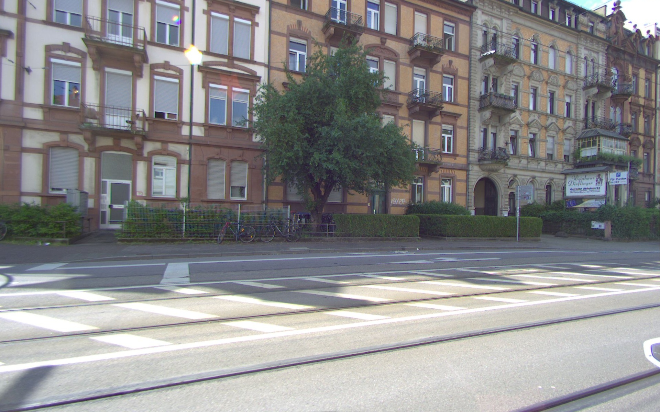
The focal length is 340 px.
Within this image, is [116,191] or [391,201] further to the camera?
[391,201]

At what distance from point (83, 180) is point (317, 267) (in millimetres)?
13436

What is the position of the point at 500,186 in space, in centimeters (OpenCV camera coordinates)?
(1306, -161, 2628)

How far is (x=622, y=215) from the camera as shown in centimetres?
2234

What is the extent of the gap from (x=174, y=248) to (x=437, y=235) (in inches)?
498

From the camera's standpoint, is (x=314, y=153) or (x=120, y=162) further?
(x=120, y=162)

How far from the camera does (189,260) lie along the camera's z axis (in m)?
9.14

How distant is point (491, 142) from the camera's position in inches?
1043

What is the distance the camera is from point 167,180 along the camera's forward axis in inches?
679

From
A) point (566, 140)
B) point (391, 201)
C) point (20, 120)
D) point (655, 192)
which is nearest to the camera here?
point (20, 120)

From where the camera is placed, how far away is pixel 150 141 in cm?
1666

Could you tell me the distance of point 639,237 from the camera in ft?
75.1

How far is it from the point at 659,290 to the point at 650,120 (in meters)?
39.9

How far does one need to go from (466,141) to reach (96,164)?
22973 mm

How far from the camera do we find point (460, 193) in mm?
24854

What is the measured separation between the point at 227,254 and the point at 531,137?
27.7 m

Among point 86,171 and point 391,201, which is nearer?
point 86,171

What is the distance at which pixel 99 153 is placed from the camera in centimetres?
1602

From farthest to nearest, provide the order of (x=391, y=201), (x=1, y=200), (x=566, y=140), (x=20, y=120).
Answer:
(x=566, y=140) → (x=391, y=201) → (x=20, y=120) → (x=1, y=200)

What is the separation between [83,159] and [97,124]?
1.88 meters

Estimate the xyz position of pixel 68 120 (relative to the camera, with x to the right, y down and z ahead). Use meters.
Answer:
(-11.89, -3.81, 15.25)

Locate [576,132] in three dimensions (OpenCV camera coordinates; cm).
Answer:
(2160, -650, 2998)

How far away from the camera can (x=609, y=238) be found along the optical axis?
70.8ft
